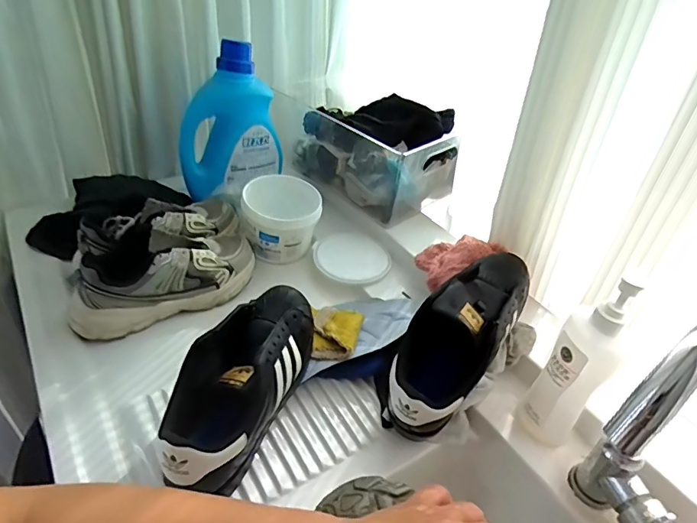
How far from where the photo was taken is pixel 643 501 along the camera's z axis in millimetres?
439

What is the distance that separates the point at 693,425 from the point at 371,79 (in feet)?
2.677

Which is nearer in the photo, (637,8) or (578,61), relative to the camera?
(637,8)

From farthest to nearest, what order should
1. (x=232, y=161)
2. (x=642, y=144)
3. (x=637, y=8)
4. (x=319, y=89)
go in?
(x=319, y=89), (x=232, y=161), (x=642, y=144), (x=637, y=8)

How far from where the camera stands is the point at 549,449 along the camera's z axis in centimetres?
54.0

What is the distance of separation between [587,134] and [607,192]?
70 mm

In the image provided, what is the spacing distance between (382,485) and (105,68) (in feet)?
2.338

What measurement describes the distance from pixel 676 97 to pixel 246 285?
1.809 ft

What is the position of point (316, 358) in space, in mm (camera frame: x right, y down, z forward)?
(-39, 119, 577)

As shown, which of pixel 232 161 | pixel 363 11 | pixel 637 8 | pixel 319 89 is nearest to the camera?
pixel 637 8

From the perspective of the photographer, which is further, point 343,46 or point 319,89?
point 319,89

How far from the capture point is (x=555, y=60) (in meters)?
0.514

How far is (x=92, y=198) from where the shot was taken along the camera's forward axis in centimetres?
77.9

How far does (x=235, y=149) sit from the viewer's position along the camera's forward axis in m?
0.760

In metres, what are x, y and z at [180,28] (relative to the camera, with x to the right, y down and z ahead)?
(-0.266, -0.369, 0.745)

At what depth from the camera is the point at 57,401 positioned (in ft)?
1.746

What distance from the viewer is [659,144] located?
467 mm

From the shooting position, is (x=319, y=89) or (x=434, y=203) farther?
(x=319, y=89)

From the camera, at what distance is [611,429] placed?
0.921 ft

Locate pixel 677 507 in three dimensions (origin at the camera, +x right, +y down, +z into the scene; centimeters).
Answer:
(33.5, 25.0, 47.8)

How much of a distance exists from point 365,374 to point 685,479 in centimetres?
35.6

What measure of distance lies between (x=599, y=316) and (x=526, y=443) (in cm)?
18.6

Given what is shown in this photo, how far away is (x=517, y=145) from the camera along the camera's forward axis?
59.0cm
